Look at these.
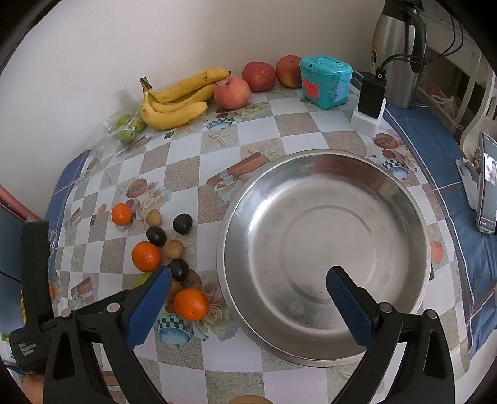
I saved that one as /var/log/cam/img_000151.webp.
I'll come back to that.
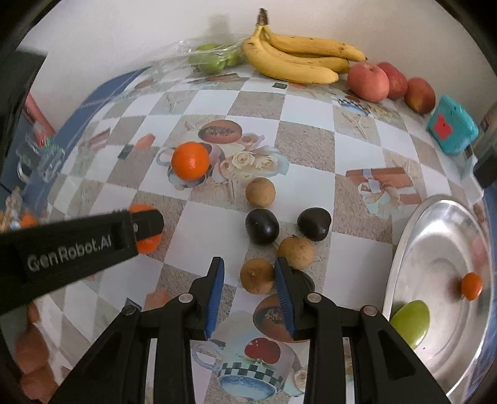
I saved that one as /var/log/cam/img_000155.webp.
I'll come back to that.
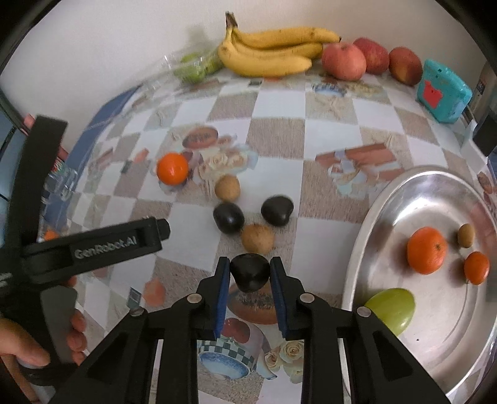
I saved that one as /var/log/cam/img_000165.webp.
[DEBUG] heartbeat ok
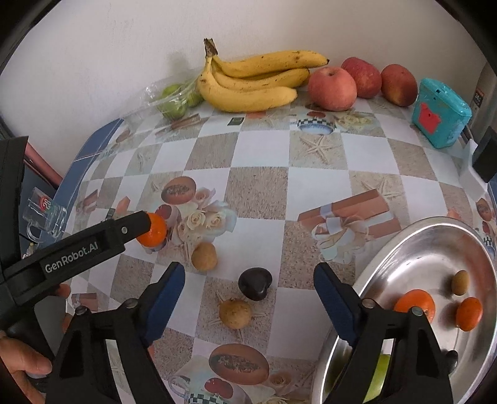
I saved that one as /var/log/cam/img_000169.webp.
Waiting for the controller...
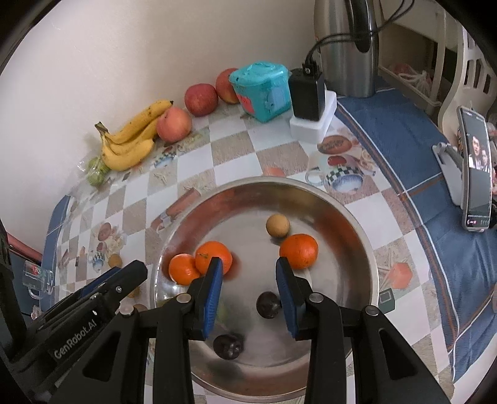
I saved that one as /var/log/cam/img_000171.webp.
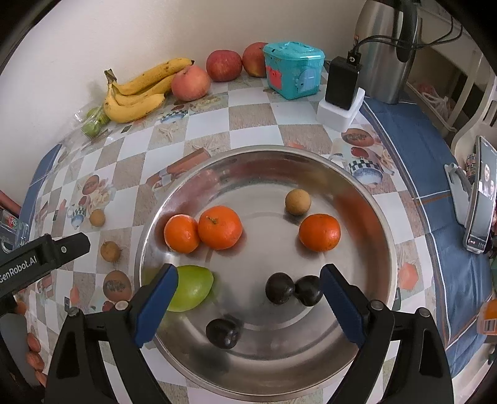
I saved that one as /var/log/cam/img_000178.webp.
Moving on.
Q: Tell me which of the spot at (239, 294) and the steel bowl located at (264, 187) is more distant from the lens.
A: steel bowl located at (264, 187)
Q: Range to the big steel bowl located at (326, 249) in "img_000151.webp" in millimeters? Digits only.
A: 195
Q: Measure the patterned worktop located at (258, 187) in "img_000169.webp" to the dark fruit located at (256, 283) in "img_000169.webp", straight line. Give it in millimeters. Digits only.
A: 100
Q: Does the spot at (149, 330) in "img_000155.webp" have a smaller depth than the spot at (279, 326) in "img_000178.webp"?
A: Yes
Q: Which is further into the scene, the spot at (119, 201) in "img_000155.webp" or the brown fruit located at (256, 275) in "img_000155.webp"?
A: spot at (119, 201) in "img_000155.webp"
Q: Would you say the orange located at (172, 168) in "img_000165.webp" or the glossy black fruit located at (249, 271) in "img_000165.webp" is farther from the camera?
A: orange
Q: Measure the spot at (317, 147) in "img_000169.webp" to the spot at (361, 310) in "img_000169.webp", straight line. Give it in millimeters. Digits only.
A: 187
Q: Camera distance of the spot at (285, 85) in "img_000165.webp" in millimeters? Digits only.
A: 233
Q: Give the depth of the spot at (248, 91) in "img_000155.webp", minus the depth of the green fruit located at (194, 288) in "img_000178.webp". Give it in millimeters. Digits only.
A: 93
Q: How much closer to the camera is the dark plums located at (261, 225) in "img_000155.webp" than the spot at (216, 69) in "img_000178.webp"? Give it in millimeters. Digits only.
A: 149
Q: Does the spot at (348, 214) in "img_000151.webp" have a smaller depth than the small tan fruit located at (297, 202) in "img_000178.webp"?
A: No
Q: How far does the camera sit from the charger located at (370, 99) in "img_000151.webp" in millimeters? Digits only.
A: 205
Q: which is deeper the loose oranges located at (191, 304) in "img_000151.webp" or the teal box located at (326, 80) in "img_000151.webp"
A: teal box
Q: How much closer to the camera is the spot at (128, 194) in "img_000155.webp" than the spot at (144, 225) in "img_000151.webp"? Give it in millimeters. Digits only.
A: 82
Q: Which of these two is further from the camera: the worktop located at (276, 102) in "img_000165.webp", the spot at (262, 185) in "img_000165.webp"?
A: worktop located at (276, 102) in "img_000165.webp"
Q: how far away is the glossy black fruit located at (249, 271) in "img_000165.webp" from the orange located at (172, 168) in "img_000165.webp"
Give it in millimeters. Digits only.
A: 134
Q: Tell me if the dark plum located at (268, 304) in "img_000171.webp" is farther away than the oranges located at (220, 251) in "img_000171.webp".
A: No
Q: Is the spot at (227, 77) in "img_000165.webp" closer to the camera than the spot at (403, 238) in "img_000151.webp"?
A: No
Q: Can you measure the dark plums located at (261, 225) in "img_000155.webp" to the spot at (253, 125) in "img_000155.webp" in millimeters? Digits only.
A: 132
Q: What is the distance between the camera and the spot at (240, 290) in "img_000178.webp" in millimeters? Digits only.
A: 165
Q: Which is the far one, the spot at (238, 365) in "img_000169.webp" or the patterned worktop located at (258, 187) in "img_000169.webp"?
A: patterned worktop located at (258, 187) in "img_000169.webp"
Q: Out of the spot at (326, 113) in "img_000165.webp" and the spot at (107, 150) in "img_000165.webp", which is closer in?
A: spot at (326, 113) in "img_000165.webp"
